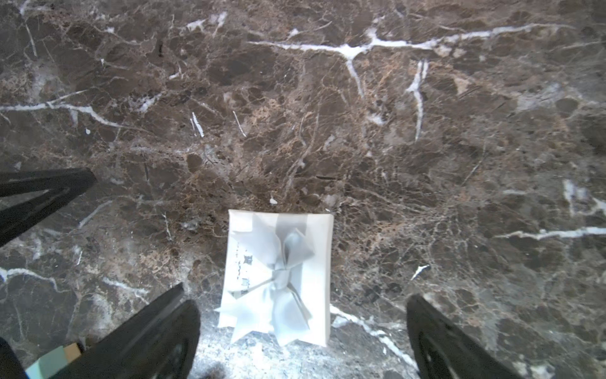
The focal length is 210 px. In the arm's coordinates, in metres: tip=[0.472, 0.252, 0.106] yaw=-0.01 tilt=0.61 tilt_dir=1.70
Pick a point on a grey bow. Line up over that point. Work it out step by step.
Grey bow: pixel (278, 275)
Spot straight below the gripper: (310, 278)
Offset right in the image ≈ -0.022 m
Offset up in the image ≈ 0.001 m
Image right, in the arm's axes = (cos(yaw), sin(yaw)) = (cos(-0.01), sin(-0.01)) = (1.000, -0.010)
Image up, in the arm's axes = (-sin(yaw), cos(yaw)) = (0.010, 1.000)
Move = offset right * image right + offset up * image up = -0.022 * (1.000, -0.010) + 0.001 * (0.010, 1.000) = (-0.022, 0.001) m
Target = tip + move = (0.472, 0.252) + (-0.022, 0.001) = (0.450, 0.253) m
Distance to move = sqrt((-0.022)^2 + 0.001^2) = 0.022 m
Lined up before the move (within 0.02 m)? 0.022 >= 0.02, so no
